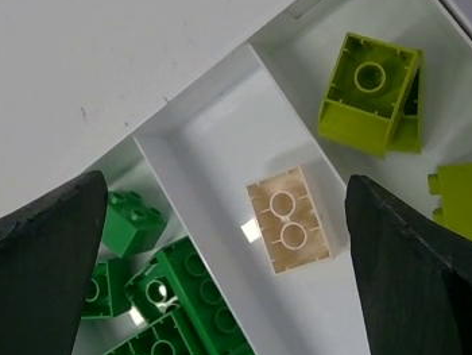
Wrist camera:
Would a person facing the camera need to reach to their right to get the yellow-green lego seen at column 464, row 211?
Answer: no
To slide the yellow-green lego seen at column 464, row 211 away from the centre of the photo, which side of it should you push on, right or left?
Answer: left
